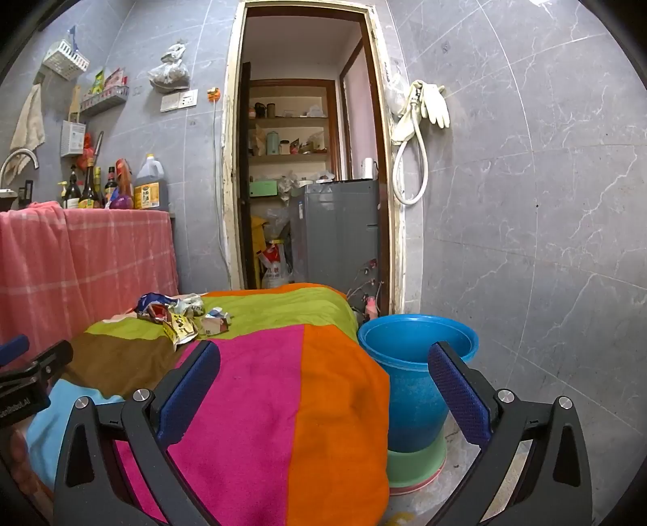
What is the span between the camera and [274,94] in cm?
198.9

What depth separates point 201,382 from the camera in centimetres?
8.7

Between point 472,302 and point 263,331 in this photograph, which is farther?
point 472,302

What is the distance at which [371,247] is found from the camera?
57.31 inches

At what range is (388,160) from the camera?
1.024 meters

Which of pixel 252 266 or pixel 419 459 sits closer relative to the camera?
pixel 419 459

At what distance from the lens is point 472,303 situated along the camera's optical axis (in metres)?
0.781

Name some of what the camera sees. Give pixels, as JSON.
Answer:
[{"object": "blue bucket", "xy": [417, 364]}]

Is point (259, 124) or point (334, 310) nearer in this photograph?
point (334, 310)

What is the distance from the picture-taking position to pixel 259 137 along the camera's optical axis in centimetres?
200.7

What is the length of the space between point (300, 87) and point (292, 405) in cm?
257.1

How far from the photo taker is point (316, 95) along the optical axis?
207.3 centimetres

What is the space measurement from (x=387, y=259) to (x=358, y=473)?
106.6 cm

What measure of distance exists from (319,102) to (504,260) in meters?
2.310

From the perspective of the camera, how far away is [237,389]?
0.237 metres

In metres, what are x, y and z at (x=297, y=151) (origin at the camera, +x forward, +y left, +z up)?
(2.123, 0.223, 1.100)

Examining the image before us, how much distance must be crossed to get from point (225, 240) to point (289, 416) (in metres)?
0.836

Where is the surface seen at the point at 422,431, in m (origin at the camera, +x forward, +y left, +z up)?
(0.438, -0.228, -0.363)
